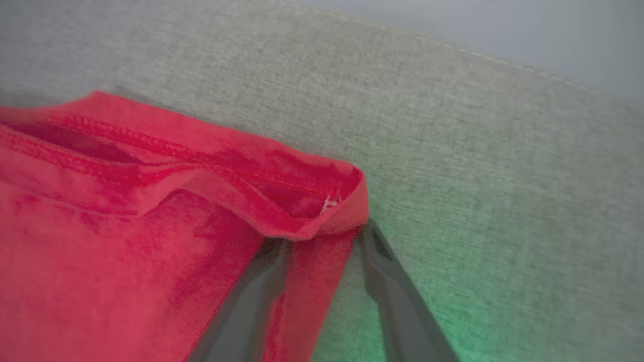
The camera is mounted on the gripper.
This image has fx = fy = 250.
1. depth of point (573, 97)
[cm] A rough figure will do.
11 cm
